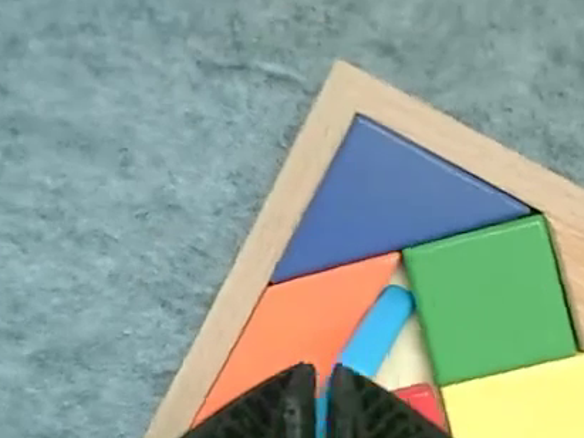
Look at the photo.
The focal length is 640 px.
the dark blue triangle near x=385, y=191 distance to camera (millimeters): 160
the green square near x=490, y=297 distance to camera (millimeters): 158
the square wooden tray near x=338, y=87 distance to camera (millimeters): 160
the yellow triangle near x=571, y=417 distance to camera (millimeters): 160
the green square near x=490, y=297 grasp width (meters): 0.036
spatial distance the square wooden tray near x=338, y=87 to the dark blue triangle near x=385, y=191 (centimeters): 2.8
